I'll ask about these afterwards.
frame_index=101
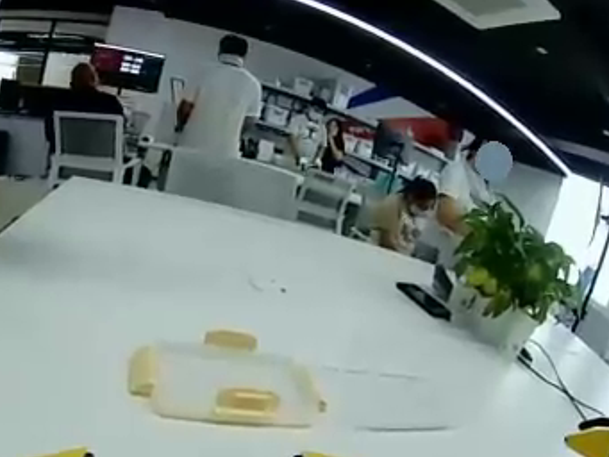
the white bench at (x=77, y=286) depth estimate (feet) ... 1.4
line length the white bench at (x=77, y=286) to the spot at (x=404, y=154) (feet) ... 15.8
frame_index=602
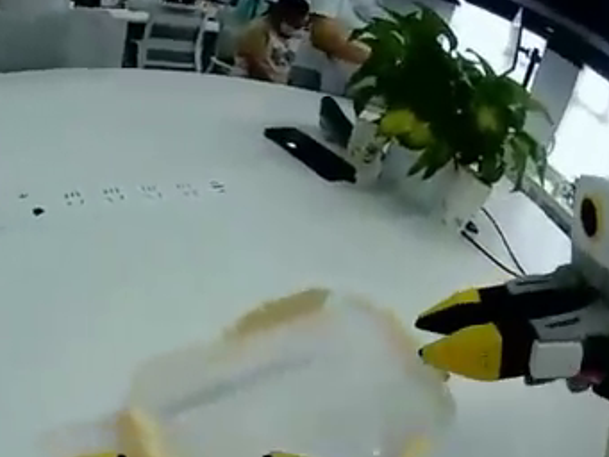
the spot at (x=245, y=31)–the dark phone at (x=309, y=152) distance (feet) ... 6.4
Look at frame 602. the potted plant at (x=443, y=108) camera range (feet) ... 1.7
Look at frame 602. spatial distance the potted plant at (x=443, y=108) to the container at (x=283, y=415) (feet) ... 1.6
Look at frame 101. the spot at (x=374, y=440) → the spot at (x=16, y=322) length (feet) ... 1.3
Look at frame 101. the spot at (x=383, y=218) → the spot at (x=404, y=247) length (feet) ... 0.9
